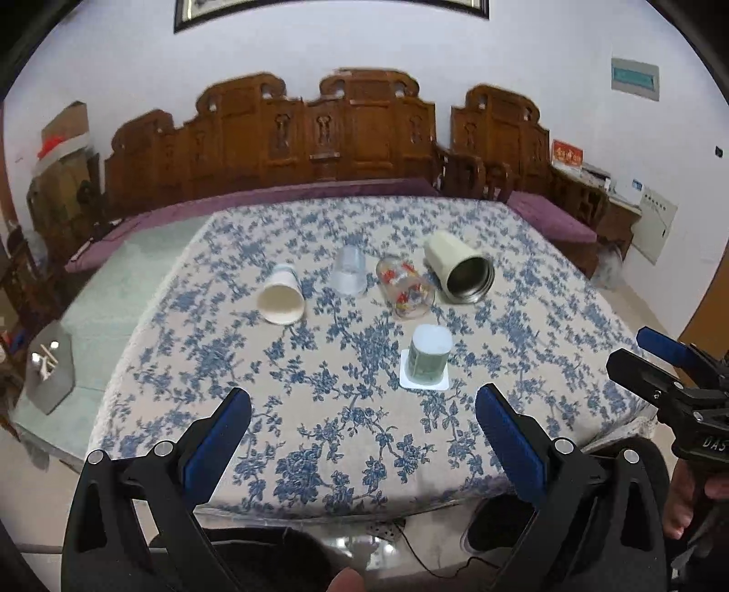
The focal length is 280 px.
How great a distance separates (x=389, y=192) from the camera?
3.944 ft

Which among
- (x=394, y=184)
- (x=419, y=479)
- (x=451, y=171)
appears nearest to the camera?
(x=419, y=479)

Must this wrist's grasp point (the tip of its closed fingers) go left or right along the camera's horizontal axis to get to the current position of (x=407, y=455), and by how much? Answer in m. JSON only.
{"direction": "right", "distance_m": 0.045}

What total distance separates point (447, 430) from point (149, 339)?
47.6 cm

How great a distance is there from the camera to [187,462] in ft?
0.20

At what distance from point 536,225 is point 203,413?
1.26 m

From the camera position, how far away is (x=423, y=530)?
21.62 inches

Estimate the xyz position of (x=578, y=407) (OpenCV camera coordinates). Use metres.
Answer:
(0.299, 0.137, 0.290)

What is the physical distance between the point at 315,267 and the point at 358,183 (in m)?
0.97

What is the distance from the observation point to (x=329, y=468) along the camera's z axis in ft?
0.83

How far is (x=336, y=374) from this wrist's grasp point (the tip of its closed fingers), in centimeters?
22.3

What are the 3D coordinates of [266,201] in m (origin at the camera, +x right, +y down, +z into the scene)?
(-0.440, -0.486, 1.145)

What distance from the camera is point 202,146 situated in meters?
1.17

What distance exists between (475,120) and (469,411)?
1.60 m

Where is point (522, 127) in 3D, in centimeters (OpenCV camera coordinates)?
(95.8, -110.4, 123.2)

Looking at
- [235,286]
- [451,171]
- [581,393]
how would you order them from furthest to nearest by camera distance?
[451,171] → [235,286] → [581,393]

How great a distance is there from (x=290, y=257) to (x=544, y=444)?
0.55 m

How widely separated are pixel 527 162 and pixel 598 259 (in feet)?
2.38

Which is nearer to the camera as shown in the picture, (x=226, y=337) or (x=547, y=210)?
(x=226, y=337)

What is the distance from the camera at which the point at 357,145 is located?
4.225ft

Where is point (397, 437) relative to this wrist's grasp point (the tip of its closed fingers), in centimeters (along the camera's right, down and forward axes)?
(3.6, 10.5, 15.2)

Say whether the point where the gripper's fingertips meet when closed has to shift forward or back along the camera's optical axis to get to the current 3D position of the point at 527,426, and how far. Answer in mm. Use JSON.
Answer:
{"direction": "back", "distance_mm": 51}

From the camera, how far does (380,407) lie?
31.2 centimetres

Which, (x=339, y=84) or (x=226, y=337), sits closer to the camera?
(x=226, y=337)

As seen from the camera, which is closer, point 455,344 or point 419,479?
point 419,479

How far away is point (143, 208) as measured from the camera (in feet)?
4.12

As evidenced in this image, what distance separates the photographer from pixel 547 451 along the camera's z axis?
0.219ft
